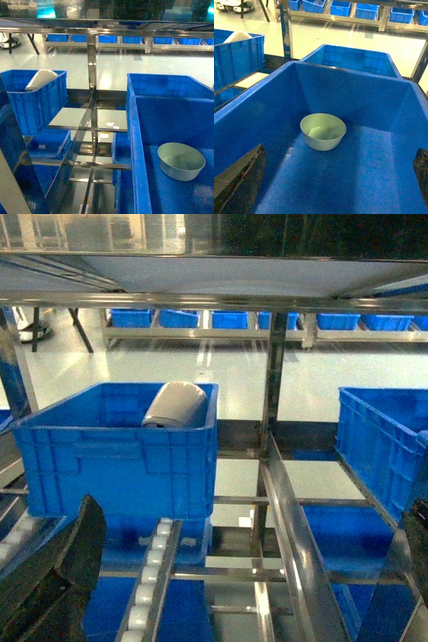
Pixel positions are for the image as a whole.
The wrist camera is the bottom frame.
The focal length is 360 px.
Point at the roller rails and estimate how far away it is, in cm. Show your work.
Pixel: (151, 580)
Opposite edges: (138, 578), (167, 587)
Apparent size = sqrt((167 - 138)^2 + (587 - 578)^2) = 30 px
Physical size ≈ 4.1 cm
Distance from the camera = focal length * physical size / apparent size = 360 * 4.1 / 30 = 49.2 cm
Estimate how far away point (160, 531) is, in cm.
59.0
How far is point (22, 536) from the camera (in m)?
0.57
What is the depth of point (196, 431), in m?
0.56
